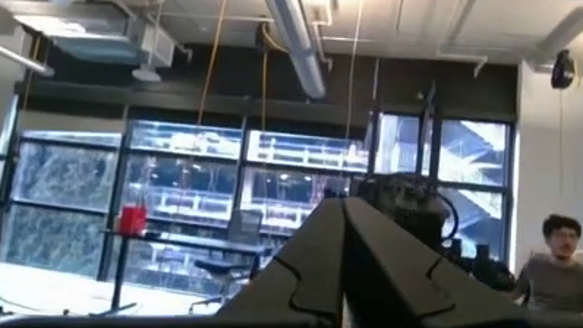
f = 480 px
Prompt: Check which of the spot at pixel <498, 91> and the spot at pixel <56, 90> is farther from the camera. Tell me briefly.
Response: The spot at pixel <56, 90> is the more distant one.

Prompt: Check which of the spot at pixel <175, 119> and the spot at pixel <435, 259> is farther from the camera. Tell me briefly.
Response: The spot at pixel <175, 119> is the more distant one.

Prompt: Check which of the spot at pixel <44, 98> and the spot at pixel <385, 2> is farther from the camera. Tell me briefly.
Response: The spot at pixel <44, 98> is the more distant one.

